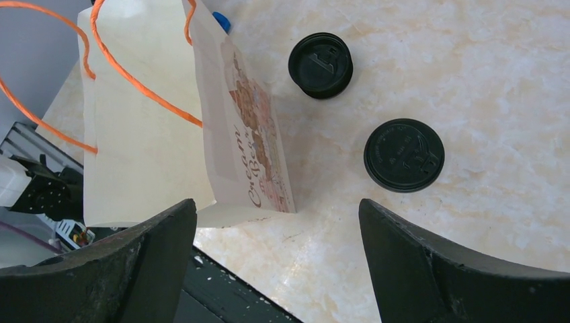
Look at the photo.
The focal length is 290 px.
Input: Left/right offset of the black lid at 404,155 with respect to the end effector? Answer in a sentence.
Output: In the left-right direction, the black lid at 404,155 is displaced from the claw by 5.6 inches right.
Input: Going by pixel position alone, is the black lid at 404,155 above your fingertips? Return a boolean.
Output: True.
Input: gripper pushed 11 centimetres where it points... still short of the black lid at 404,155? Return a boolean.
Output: True
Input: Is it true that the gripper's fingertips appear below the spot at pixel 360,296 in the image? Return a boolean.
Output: False.
